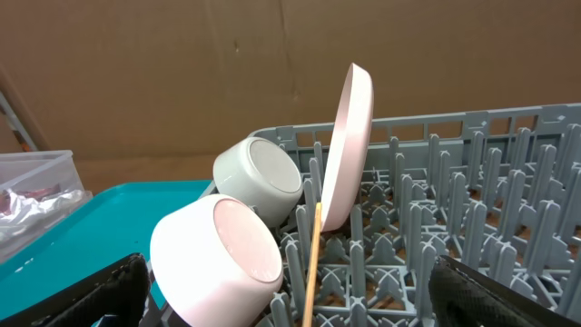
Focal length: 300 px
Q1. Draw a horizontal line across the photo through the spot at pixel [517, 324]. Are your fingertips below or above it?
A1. above

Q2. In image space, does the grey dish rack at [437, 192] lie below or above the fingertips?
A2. above

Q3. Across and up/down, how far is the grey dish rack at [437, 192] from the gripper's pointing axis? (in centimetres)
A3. right: 18.6 cm, then down: 11.6 cm

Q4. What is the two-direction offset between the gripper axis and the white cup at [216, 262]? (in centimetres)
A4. left: 5.0 cm, then down: 7.8 cm

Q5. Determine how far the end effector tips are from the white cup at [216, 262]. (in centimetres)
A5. 12.6 cm

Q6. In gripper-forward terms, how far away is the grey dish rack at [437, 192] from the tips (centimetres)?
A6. 25.0 cm

